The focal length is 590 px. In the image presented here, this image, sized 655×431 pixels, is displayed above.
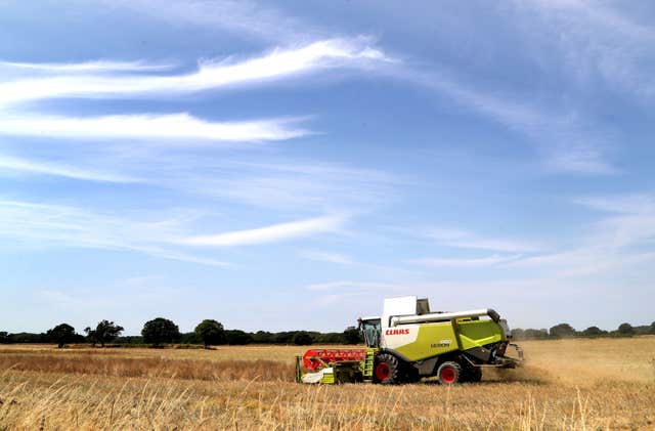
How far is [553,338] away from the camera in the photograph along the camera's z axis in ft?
89.4

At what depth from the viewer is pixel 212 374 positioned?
26.1 m

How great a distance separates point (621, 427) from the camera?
10523 mm

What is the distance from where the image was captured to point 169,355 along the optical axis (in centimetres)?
5175

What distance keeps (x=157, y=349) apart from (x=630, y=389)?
2406 inches

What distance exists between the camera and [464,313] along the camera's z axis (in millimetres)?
21406

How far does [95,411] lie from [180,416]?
2899 millimetres

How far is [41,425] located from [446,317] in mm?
17743

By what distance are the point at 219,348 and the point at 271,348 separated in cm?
1111

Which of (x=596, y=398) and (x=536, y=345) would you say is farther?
(x=536, y=345)

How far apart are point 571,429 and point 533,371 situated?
18871 mm

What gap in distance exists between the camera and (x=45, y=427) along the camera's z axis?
18.4 feet

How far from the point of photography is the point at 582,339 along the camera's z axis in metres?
65.8

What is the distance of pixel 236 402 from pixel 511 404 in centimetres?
632

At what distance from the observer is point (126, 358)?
108 feet

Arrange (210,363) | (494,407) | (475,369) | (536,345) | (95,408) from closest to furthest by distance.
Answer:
(95,408)
(494,407)
(475,369)
(536,345)
(210,363)

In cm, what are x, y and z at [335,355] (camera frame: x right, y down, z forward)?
(30, 551, 2319)

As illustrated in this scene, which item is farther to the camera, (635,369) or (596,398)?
(635,369)

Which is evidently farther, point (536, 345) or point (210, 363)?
point (210, 363)

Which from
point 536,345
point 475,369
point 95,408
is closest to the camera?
point 95,408

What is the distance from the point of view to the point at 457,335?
2138cm

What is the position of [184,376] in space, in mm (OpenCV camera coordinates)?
(-6327, 7121, 26141)

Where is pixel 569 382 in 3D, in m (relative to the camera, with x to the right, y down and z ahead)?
(8.38, 5.78, 20.42)
